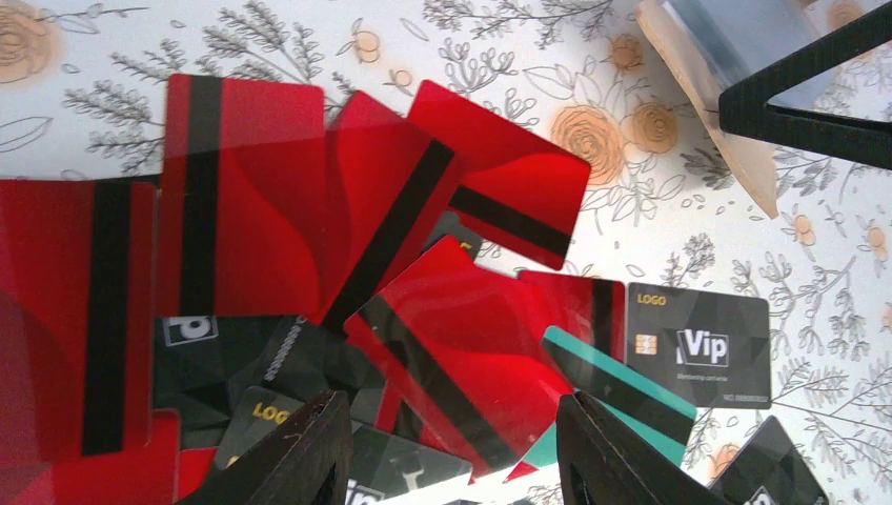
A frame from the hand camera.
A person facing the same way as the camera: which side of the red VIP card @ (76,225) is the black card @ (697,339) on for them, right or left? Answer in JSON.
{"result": "right"}
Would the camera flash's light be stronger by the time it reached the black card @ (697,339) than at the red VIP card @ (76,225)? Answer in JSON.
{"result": "no"}
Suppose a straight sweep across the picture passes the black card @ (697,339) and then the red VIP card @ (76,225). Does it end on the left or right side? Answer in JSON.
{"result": "left"}
